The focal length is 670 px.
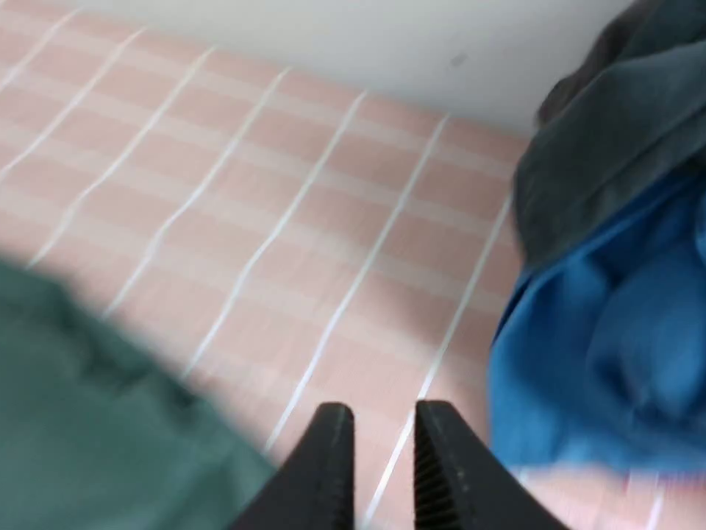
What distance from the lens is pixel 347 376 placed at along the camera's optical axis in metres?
0.274

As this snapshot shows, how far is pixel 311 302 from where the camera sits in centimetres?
29.2

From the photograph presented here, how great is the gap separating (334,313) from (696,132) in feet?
0.517

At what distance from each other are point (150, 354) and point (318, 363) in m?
0.071

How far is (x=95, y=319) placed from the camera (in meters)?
0.289

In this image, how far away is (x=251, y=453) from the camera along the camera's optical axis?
0.839ft

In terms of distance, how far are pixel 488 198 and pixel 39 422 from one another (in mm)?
215

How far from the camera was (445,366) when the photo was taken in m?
0.274

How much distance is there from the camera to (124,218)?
0.320m

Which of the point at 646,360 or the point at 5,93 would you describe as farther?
the point at 5,93

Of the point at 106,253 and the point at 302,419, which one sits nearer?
the point at 302,419

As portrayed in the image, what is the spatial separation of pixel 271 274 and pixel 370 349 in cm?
5.7

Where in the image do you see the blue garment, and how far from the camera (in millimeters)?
[649,330], 203 millimeters

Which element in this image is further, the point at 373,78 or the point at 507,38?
the point at 373,78

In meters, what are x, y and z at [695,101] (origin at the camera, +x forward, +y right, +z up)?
(0.185, 0.094, 0.045)

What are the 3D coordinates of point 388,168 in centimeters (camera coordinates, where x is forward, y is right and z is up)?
(33.0, 1.8, 4.7)

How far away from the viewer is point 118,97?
36.4cm

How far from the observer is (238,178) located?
331mm
